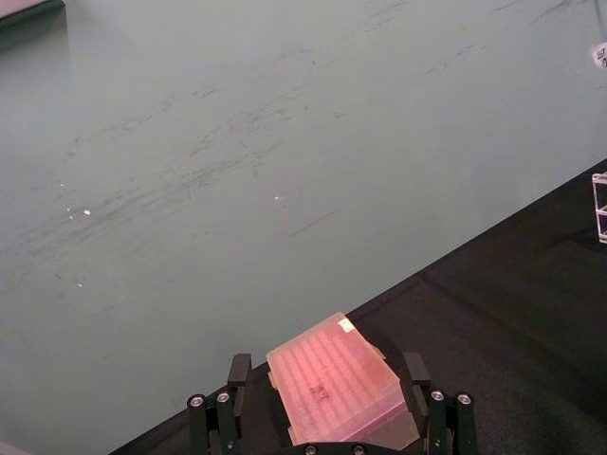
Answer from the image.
<question>Looking at this photo, is the point at <382, 245> farther from the camera than the point at <266, 90>?</question>
<answer>Yes.</answer>
<question>Say how far the point at <173, 238> is from the point at <355, 407>.</question>
<answer>Somewhere around 52.6 cm.</answer>
<question>Camera distance of the point at <355, 407>?</question>
<answer>The point at <355, 407> sits about 23.4 cm away.</answer>
<question>The point at <263, 87> — depth?</question>
<answer>Close to 67.8 cm.</answer>
<question>Which is closer to where the photo was taken from, the point at <387, 427> or the point at <59, 347>?</question>
<answer>The nearer one is the point at <387, 427>.</answer>
<question>How far away does the point at <173, 238> sit from the point where this was shot?</question>
<answer>The point at <173, 238> sits about 67.6 cm away.</answer>
